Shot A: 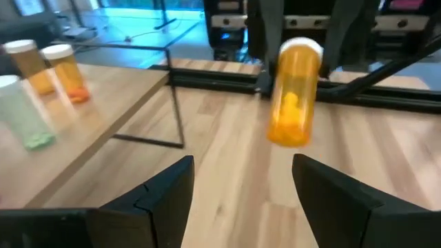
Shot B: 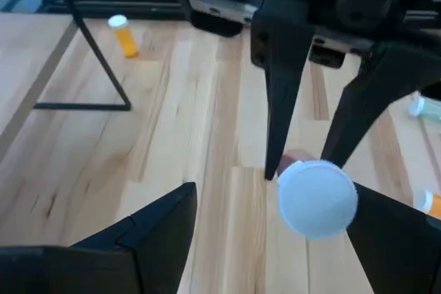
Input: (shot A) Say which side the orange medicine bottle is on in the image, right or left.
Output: right
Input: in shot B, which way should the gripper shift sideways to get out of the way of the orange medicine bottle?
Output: right
